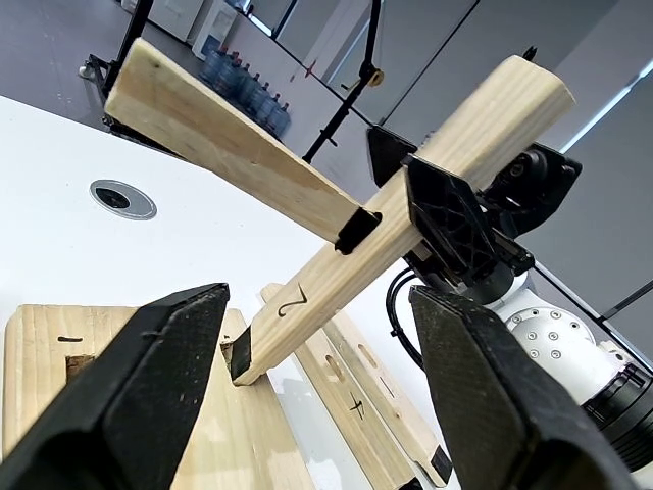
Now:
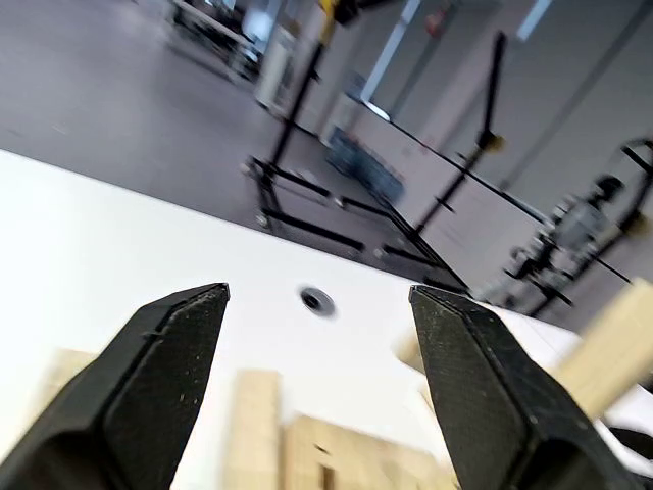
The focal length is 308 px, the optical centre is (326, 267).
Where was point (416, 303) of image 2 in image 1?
on the gripper
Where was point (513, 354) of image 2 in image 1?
on the gripper
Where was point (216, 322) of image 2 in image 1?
on the gripper
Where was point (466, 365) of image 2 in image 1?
on the gripper
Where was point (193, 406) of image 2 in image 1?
on the gripper
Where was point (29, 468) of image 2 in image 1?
on the gripper
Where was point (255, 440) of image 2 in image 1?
out of view
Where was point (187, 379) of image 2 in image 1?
on the gripper
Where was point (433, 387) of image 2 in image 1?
on the gripper
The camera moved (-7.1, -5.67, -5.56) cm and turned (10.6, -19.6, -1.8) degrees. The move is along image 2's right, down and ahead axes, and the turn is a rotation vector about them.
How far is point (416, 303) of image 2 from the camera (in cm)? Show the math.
Same point in image 1: it moves with the camera, so can't triangulate
Estimated depth ≈ 9.5 cm
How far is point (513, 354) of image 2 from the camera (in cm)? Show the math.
Same point in image 1: it moves with the camera, so can't triangulate
Estimated depth ≈ 6.3 cm
